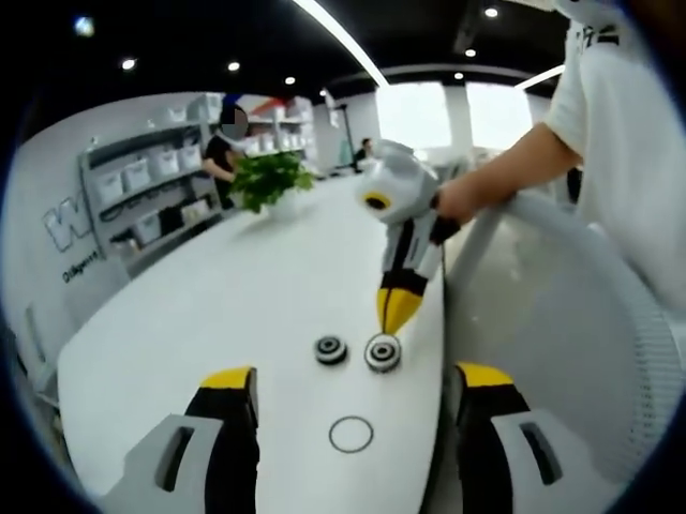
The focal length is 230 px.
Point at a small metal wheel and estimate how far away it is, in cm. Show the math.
Location: (382, 352)
Edges: (364, 353), (400, 353)
Size in the image = 400 - 364 = 36 px
Actual size: about 4.2 cm
Distance = focal length * actual size / size in the image = 230 * 4.2 / 36 = 26.8 cm
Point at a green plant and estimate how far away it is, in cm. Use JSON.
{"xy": [265, 177], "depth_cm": 76.9}
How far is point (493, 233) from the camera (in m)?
0.28
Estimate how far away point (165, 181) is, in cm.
152.5
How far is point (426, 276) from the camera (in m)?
0.21
